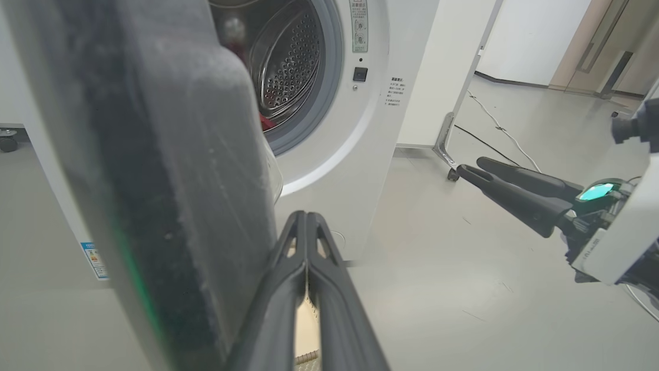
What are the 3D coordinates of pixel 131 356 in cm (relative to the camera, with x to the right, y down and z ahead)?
(-33.8, 29.4, 46.9)

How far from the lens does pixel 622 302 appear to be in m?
0.77

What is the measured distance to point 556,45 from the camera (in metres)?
2.46

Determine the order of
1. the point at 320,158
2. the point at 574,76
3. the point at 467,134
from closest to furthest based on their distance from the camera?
the point at 320,158, the point at 467,134, the point at 574,76

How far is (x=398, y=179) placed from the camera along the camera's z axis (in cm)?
107.8

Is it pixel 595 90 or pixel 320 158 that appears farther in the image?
pixel 595 90

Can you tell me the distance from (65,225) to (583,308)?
1298 mm

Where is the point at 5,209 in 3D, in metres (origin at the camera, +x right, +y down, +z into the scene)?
(-0.828, 0.063, 0.649)

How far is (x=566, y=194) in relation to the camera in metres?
0.22

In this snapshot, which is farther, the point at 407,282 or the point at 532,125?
the point at 532,125

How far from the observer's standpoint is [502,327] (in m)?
0.66

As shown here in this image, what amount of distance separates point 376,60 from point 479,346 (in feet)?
1.95

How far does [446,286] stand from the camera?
72.5 centimetres

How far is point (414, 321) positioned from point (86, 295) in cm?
67.1

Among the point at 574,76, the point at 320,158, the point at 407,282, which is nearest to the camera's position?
the point at 320,158

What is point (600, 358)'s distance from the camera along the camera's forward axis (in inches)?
24.83

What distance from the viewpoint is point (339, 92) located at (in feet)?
1.48

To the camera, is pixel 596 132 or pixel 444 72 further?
pixel 596 132

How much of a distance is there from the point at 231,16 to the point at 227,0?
0.04 metres

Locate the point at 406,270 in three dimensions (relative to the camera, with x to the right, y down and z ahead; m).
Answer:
(0.192, 0.214, 0.744)

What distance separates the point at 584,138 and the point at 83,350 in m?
2.52

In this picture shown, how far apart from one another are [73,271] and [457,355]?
80.7 centimetres

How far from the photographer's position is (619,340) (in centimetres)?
67.2
